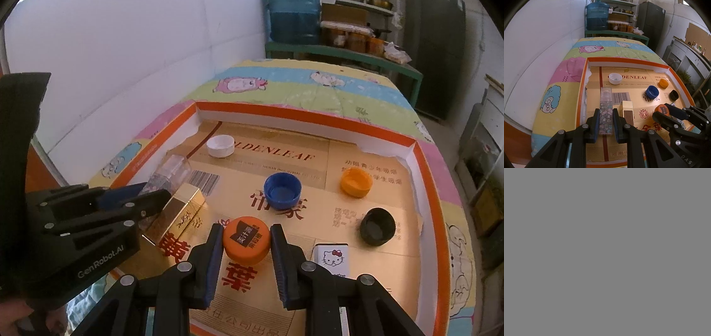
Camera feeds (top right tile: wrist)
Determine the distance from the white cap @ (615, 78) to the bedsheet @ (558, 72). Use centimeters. Approx. 17.0 centimetres.
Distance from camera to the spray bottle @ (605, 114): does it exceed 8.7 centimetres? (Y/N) Y.
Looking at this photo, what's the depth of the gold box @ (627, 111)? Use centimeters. Approx. 11.9 centimetres.
